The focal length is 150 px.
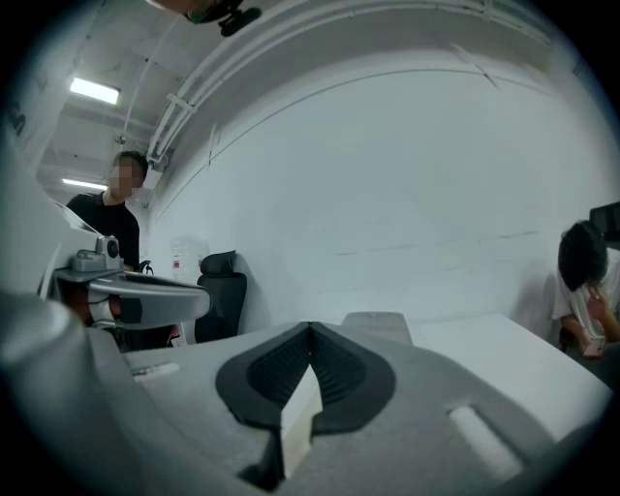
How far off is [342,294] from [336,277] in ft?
0.27

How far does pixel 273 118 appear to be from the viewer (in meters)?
0.89

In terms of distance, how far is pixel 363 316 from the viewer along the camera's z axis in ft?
1.53

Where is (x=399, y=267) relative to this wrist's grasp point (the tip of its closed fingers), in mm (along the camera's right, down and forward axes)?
(361, 32, 423)

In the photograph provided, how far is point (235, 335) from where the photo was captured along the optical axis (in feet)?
2.36

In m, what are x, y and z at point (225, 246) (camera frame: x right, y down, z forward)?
(-0.647, -0.001, 1.012)

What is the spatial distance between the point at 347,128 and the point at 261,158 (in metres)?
0.60

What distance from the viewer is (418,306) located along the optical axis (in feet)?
1.60

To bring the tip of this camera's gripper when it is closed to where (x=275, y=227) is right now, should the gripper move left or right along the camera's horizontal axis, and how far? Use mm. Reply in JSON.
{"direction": "left", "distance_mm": 192}

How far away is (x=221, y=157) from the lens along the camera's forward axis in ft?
3.79

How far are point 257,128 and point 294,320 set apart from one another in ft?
4.65

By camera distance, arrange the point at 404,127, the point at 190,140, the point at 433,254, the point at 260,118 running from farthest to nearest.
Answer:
the point at 190,140, the point at 260,118, the point at 404,127, the point at 433,254

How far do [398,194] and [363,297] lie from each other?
1.521 ft

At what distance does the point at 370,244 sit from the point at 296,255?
14.09 inches

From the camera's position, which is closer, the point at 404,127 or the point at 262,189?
the point at 404,127

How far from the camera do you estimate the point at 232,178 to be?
3.356 feet

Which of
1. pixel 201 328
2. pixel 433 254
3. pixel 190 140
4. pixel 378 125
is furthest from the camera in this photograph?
pixel 190 140

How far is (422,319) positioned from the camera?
1.548 feet

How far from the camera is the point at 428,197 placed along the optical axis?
484mm

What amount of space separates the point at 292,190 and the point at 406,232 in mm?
600

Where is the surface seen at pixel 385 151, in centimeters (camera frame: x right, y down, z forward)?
(34.2, -43.9, 56.3)

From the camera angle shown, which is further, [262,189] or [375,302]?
[262,189]

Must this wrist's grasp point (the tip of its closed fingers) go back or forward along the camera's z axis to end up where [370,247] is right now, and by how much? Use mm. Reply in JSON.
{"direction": "forward", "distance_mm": 479}

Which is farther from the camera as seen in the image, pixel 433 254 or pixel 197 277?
pixel 197 277

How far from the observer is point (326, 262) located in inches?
26.29

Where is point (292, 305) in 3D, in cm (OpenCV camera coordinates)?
(-10.0, 31.3, 73.9)

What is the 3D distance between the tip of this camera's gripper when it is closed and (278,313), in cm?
76.6
